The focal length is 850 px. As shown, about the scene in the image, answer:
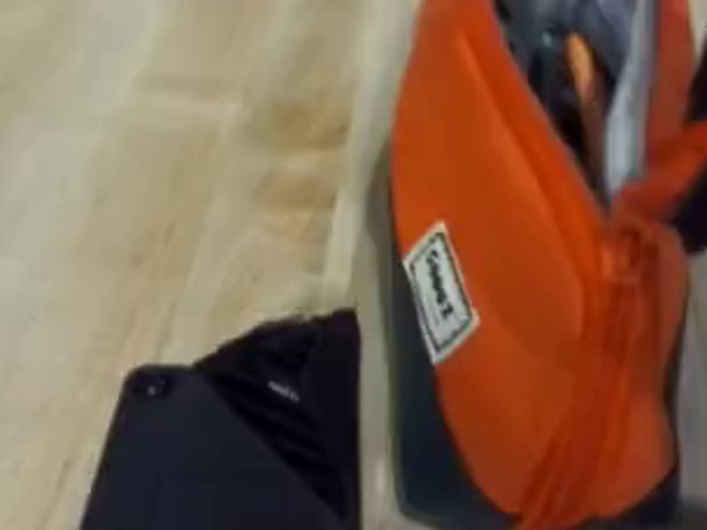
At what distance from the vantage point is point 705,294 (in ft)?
0.982

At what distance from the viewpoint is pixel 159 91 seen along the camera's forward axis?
13.85 inches

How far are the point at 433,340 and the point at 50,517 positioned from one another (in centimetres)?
11.7

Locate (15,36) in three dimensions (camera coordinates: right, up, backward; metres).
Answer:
(-0.146, 0.099, -0.369)

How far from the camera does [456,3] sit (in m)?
0.219

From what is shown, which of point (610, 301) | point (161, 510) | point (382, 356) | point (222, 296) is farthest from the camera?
point (222, 296)

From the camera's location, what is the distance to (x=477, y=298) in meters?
0.202

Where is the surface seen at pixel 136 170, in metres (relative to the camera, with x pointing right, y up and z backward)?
(-0.082, 0.036, -0.321)

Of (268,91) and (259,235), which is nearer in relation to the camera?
(259,235)

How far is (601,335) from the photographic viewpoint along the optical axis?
19.1 cm

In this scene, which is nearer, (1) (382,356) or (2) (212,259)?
(1) (382,356)

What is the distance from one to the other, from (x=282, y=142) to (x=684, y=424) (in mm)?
179

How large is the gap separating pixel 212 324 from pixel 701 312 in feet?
0.551

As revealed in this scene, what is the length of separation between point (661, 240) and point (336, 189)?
16.8 cm

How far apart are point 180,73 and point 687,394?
23.6cm

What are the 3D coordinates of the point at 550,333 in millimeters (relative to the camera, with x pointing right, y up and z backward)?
(47, -16, -201)

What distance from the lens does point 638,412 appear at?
0.187 metres

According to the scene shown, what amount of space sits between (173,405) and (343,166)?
22.3cm

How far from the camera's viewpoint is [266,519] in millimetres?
97

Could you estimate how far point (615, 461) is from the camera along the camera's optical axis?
7.74 inches

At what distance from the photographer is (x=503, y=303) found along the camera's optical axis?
0.196 m

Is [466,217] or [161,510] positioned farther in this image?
[466,217]

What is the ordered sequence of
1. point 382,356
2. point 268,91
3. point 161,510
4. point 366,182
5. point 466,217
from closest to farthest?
point 161,510, point 466,217, point 382,356, point 366,182, point 268,91
